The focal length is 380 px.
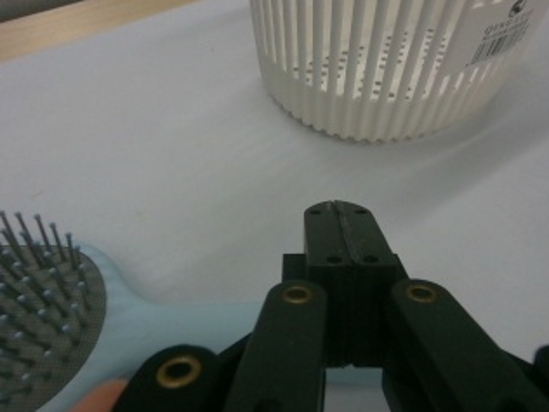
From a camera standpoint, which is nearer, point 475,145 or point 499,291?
point 499,291

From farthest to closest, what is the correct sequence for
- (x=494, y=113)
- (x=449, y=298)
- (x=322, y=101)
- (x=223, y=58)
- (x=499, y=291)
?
1. (x=223, y=58)
2. (x=494, y=113)
3. (x=322, y=101)
4. (x=499, y=291)
5. (x=449, y=298)

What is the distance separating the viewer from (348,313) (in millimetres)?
78

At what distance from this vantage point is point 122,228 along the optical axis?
0.174m

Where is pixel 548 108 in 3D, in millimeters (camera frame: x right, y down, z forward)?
(163, -58, 211)

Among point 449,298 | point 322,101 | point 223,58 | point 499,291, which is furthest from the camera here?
point 223,58

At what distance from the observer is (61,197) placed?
0.609ft

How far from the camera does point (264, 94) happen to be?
22.8 cm

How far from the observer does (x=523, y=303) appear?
14.3 cm

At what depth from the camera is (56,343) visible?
0.130 m

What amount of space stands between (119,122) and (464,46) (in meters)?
0.180

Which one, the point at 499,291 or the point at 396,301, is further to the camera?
the point at 499,291

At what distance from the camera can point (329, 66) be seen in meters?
0.162

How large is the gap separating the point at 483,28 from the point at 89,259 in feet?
0.594

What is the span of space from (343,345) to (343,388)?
5.9 cm

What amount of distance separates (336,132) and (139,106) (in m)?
0.117

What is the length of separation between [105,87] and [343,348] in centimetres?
22.4

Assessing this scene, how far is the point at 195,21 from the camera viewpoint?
28.1 centimetres

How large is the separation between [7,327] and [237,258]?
8.1cm

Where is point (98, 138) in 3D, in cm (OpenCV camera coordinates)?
(-9.5, -3.7, 21.1)

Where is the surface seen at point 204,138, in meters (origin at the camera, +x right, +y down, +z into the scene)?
(-0.038, -0.037, 0.207)

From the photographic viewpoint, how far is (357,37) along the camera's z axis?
14.4cm
